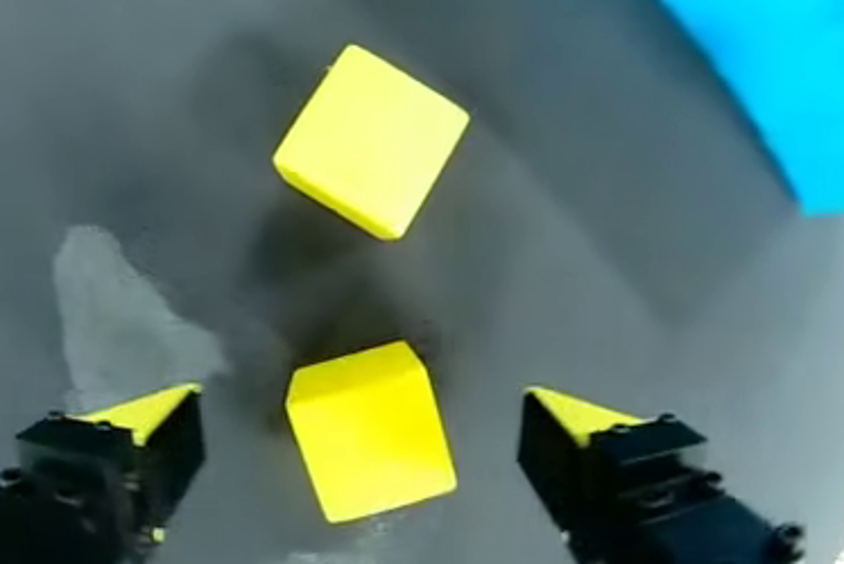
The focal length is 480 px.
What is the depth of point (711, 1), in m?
0.112
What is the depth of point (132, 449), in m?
0.071
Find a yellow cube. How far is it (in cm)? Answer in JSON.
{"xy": [369, 141], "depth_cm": 9.5}
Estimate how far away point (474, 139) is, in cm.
12.7
